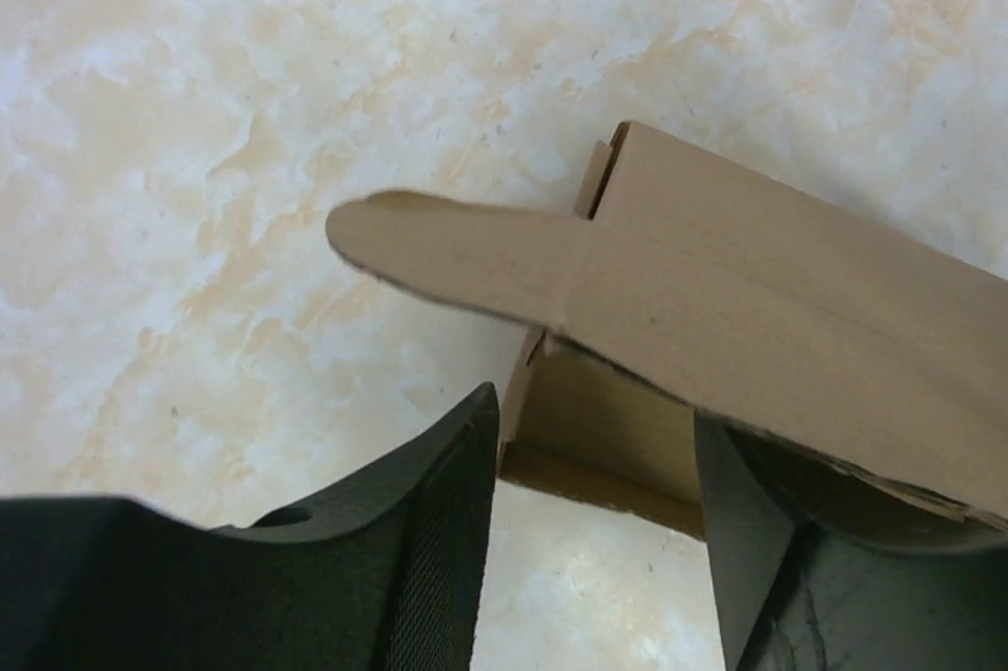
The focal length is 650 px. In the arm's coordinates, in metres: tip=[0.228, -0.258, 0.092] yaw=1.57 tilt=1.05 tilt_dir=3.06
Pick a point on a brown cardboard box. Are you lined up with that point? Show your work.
Brown cardboard box: at (734, 302)
Spot straight below the gripper: (600, 393)
Error right in the picture ≈ 0.020 m
Error up in the picture ≈ 0.016 m
Picture right, in the arm's axes = (cos(yaw), sin(yaw)) = (cos(1.57), sin(1.57)) = (0.001, 1.000)
Picture up, in the arm's axes = (-sin(yaw), cos(yaw)) = (-1.000, 0.001)
Move = error right × picture right + error up × picture up = 0.020 × (0.001, 1.000) + 0.016 × (-1.000, 0.001) = (-0.016, 0.020) m
Goal = tip + move = (0.228, -0.258) + (-0.016, 0.020) = (0.212, -0.238) m
Length of the move = √((-0.016)² + 0.020²) = 0.026 m
Lined up (within 0.02 m)? 0.026 ≥ 0.02, so no
